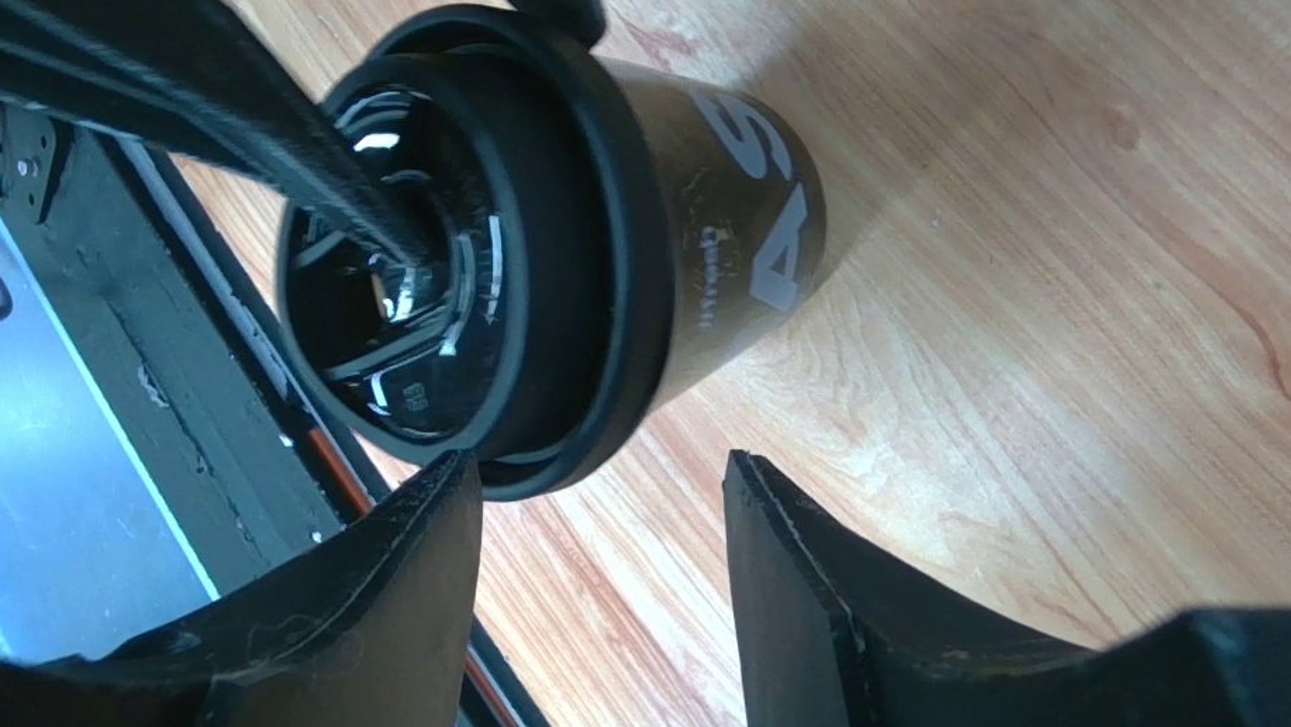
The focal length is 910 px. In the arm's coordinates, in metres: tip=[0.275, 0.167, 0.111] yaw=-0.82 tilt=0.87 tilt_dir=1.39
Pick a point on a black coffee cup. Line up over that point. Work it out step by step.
Black coffee cup: pixel (604, 183)
Spot straight below the gripper: (602, 470)
Gap right in the picture ≈ 0.002 m
Gap up in the picture ≈ 0.046 m
Picture right, in the arm's axes = (cos(yaw), sin(yaw)) = (cos(-0.82), sin(-0.82)) = (0.682, -0.731)
Picture up, in the arm's axes = (-sin(yaw), cos(yaw)) = (0.731, 0.682)
Move = gap right * picture right + gap up * picture up = 0.002 * (0.682, -0.731) + 0.046 * (0.731, 0.682) = (0.035, 0.030) m
Goal = tip + move = (0.275, 0.167) + (0.035, 0.030) = (0.310, 0.197) m
Length of the move = sqrt(0.035^2 + 0.030^2) = 0.046 m
Lined up already (within 0.02 m)? 0.046 >= 0.02, so no
